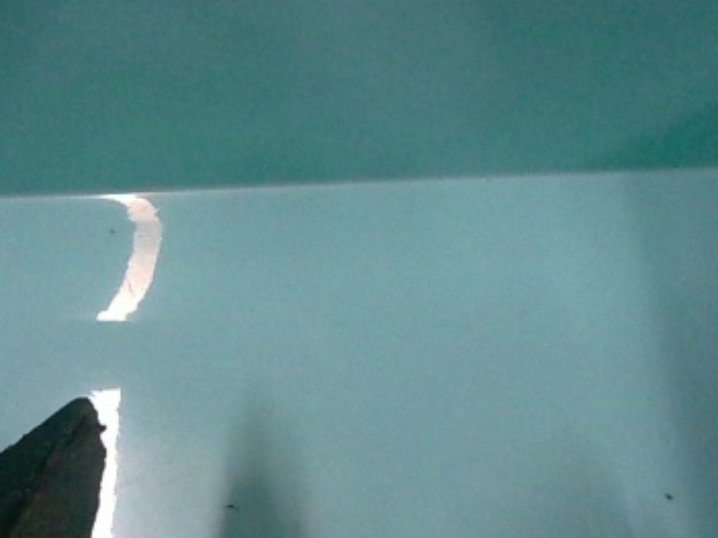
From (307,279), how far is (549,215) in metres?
0.040

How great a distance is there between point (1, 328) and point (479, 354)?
7.8 centimetres

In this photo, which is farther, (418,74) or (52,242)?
(52,242)

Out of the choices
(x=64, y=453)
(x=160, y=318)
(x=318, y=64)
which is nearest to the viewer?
(x=64, y=453)

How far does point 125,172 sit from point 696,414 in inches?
3.80

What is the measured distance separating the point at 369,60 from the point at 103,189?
2.26 inches

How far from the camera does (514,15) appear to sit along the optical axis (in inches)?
3.92

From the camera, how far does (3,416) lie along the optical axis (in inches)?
5.09

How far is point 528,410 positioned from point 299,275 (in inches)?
1.62

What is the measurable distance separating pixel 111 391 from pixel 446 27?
0.075 metres

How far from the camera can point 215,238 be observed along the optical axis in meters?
0.136

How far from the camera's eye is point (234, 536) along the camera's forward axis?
0.391ft

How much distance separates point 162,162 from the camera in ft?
0.433

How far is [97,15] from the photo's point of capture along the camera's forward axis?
0.328ft

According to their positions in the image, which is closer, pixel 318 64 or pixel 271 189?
pixel 318 64

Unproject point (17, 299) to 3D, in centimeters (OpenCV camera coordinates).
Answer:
(-5.7, 0.5, 13.6)

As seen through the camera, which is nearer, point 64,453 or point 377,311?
point 64,453

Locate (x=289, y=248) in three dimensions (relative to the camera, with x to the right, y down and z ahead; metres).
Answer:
(-0.011, -0.003, 0.134)

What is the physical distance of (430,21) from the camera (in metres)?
0.101

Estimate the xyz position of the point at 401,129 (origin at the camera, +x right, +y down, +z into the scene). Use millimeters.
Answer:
(6, -21, 123)

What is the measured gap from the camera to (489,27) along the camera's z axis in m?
0.102

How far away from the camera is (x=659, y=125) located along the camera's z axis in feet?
0.400

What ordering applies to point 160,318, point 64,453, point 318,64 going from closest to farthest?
point 64,453 < point 318,64 < point 160,318
